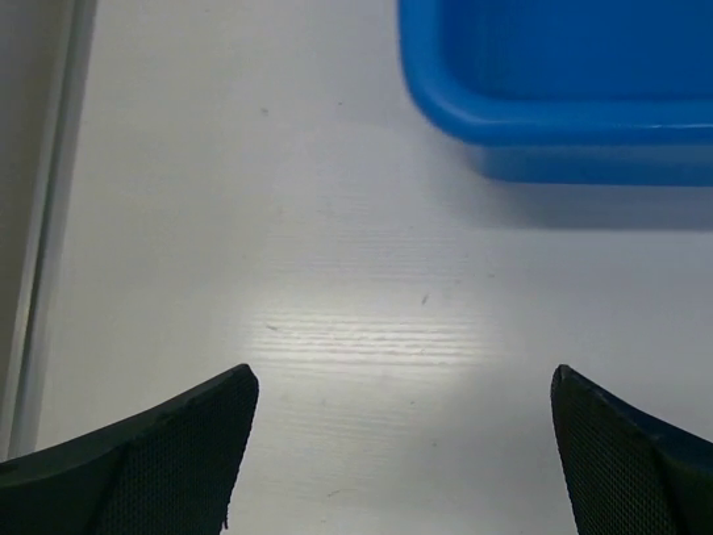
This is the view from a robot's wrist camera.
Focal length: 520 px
From where the picture was taken, the blue bin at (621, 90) is about 37.6 cm away.
Laterally, the blue bin lies away from the gripper tips by 15.1 cm right.
